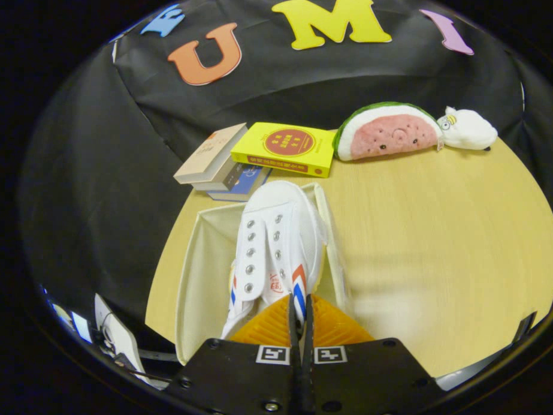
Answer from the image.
- which one is more distant the pale wooden table seen at (458, 241) or the spot at (177, 240)
a: the pale wooden table seen at (458, 241)
b: the spot at (177, 240)
- b
- i need the depth for the watermelon-slice plush seen at (387, 132)
a: 548 mm
b: 363 mm
c: 825 mm
d: 1244 mm
- b
- What distance is the yellow book seen at (285, 147) from the camera at?
a: 482 mm
b: 169 mm
c: 285 mm
d: 815 mm
- a
- For this image, determine the depth of the spot at (396, 189).
a: 1040 mm
b: 363 mm
c: 615 mm
d: 215 mm
- b
- I wonder if the spot at (360, 161) is further away from the camera than the spot at (325, 337).
a: No
b: Yes
- b
- Compute the depth of the spot at (247, 98) in camera coordinates.
a: 1387 mm
b: 645 mm
c: 300 mm
d: 139 mm
- b
- Distance of the spot at (405, 318) from the lens?
a: 95 mm
b: 392 mm
c: 193 mm
- c
- Depth of the spot at (342, 231) from the viewer?
a: 94 mm
b: 181 mm
c: 349 mm
d: 673 mm
- c
